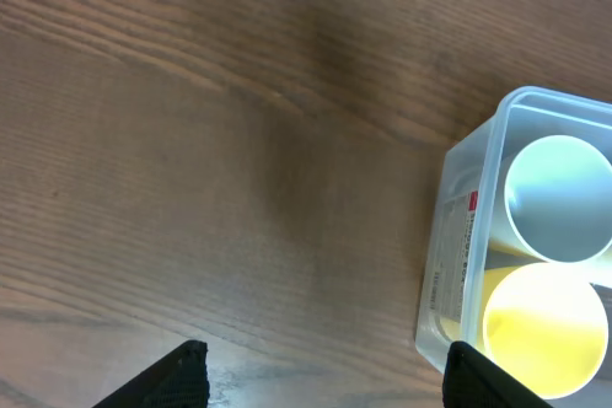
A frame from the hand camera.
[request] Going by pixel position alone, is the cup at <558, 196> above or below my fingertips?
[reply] above
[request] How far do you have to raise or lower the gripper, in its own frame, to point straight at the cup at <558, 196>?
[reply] down: 2.6 centimetres
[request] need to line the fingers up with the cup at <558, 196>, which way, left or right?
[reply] right
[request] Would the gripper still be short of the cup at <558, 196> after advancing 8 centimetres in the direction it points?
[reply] yes
